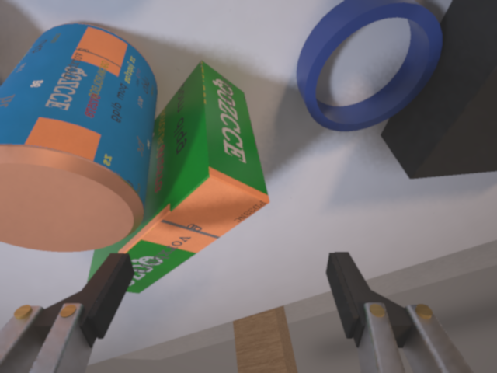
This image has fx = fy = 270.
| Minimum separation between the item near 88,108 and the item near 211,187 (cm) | 0.7 |
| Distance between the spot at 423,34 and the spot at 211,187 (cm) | 16.7 |
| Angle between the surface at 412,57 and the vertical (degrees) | 0 |
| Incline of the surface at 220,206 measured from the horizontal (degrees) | 0 |
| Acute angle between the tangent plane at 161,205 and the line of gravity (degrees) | 0 |
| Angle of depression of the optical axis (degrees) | 38 |
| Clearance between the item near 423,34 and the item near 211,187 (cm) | 4.1 |
